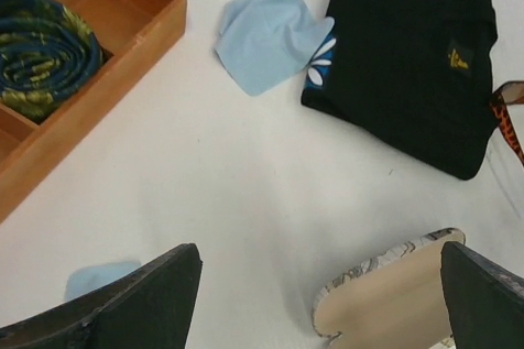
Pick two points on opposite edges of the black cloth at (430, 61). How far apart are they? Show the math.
True size ≈ 21.4 cm
Opposite edges: (327, 12), (491, 90)
Size in pixels = √((491 - 327)² + (90 - 12)²) = 182 px
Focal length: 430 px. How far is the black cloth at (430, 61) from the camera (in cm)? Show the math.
Depth = focal length × true size / size in pixels = 430 × 21.4 / 182 = 50.6 cm
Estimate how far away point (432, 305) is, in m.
0.393
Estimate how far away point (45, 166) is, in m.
0.319
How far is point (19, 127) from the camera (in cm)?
30.2
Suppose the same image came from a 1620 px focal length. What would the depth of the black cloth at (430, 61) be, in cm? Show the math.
Depth = focal length × true size / size in pixels = 1620 × 21.4 / 182 = 190.5 cm
